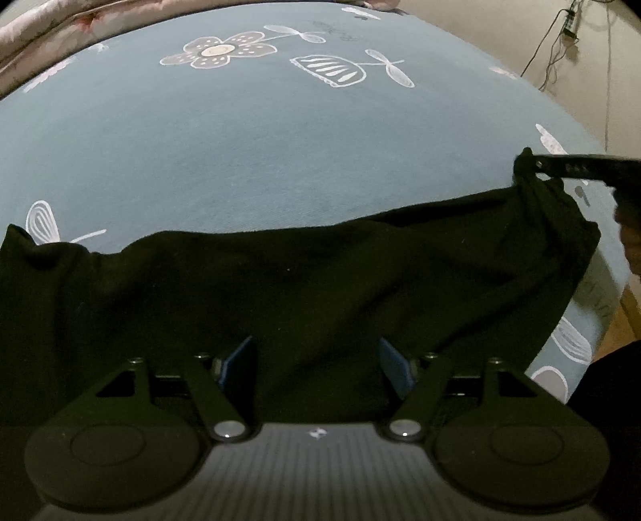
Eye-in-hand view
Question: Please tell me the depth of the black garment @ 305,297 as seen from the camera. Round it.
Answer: 16 centimetres

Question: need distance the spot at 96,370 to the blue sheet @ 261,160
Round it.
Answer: 19 centimetres

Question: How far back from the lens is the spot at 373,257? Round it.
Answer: 17 centimetres

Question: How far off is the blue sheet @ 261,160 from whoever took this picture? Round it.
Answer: 22 centimetres

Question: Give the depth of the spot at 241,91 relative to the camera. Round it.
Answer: 28 centimetres

